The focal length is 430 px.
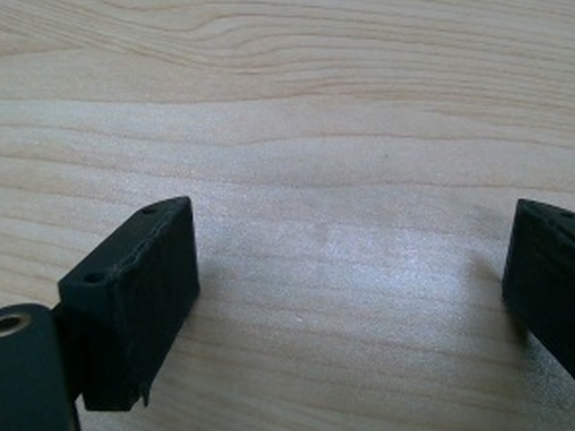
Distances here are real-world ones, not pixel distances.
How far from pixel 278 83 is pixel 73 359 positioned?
0.097 metres

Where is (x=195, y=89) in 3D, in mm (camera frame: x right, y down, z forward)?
(-28, -39, 133)

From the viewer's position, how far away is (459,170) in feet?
0.379

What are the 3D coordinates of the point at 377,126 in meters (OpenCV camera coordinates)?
(0.026, -0.026, 0.124)

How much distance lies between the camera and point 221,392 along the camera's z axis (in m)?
0.093

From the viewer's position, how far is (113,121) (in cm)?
12.9

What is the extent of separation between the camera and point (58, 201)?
0.386 ft

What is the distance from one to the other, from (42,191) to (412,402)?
0.108 metres

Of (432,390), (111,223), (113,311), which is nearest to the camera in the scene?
(113,311)

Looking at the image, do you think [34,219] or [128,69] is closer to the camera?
[34,219]

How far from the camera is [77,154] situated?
124 millimetres

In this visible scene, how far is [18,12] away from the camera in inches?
6.06

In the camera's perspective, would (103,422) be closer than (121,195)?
Yes

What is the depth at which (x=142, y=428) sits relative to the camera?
3.59 inches

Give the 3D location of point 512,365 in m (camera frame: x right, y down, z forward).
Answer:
(0.050, 0.033, 0.092)

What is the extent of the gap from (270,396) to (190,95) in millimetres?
89

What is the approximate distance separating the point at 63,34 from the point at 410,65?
11.6 cm

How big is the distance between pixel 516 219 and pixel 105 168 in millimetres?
105

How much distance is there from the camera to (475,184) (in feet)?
0.372

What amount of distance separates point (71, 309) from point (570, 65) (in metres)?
0.153

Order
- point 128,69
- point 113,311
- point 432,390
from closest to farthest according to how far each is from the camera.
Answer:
1. point 113,311
2. point 432,390
3. point 128,69

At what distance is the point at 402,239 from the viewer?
0.107 m

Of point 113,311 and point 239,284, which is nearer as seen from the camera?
point 113,311
